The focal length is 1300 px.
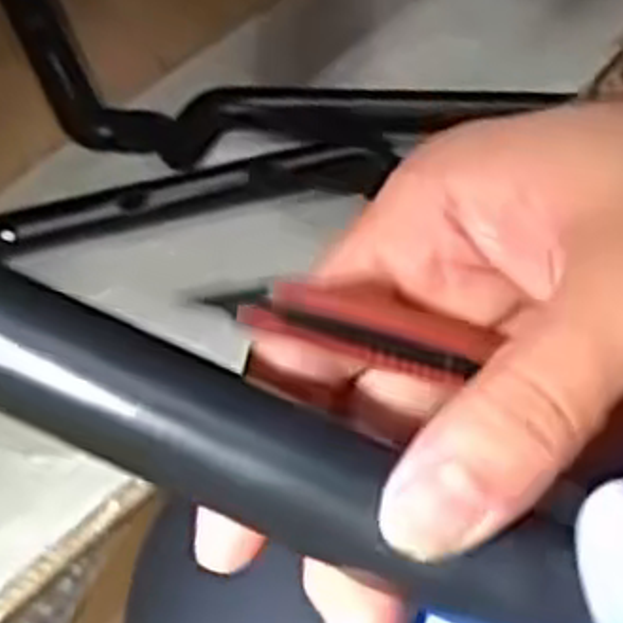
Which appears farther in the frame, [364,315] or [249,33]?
[249,33]

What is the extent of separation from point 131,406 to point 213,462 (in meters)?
0.016

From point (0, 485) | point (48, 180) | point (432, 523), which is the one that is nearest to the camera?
point (432, 523)

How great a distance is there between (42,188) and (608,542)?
0.546 m

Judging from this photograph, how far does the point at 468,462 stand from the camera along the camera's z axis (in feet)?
0.642

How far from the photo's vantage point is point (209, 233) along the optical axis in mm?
678

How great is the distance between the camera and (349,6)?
2.486ft

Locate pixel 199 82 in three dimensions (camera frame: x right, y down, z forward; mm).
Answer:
(-62, -128, 739)

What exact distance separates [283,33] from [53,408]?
56.6 centimetres

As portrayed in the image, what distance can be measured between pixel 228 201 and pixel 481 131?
0.456m

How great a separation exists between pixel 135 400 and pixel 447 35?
0.557 metres

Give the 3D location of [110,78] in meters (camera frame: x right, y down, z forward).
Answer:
(-0.110, -0.128, 0.729)

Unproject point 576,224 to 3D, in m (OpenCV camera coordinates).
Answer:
(0.043, -0.014, 0.209)

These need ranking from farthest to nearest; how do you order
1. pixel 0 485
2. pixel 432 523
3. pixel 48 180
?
1. pixel 48 180
2. pixel 0 485
3. pixel 432 523

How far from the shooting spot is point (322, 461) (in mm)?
212

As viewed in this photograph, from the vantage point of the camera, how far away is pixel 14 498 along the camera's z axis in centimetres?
62.9

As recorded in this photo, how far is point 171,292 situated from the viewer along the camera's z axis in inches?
26.89

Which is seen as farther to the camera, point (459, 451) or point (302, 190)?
point (302, 190)

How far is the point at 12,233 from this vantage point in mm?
671

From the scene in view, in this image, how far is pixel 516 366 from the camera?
0.648ft

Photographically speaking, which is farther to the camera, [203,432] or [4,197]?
[4,197]

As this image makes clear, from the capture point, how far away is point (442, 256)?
224 mm
